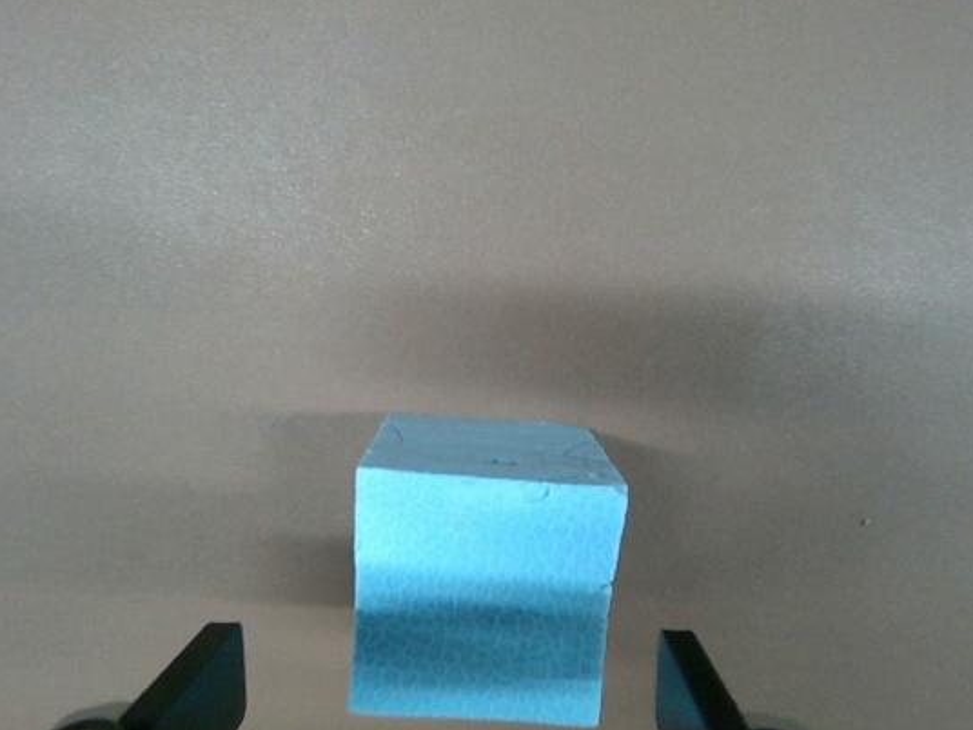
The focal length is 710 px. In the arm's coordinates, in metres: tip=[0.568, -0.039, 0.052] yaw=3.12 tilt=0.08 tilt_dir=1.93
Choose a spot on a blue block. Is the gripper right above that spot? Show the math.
Blue block: pixel (487, 562)
Going straight down, the gripper lands at: (451, 671)
Gap right in the image ≈ 0.008 m
Gap up in the image ≈ 0.028 m
Image right, in the arm's axes = (cos(yaw), sin(yaw)) = (cos(3.12), sin(3.12)) = (-1.000, 0.022)
Image up, in the arm's axes = (-sin(yaw), cos(yaw)) = (-0.022, -1.000)
Move = gap right · image right + gap up · image up = 0.008 · (-1.000, 0.022) + 0.028 · (-0.022, -1.000) = (-0.009, -0.028) m
Target = tip + move = (0.568, -0.039) + (-0.009, -0.028) = (0.559, -0.067) m
Distance to move = √((-0.009)² + (-0.028)²) = 0.029 m
Lined up (within 0.02 m)? 0.029 ≥ 0.02, so no
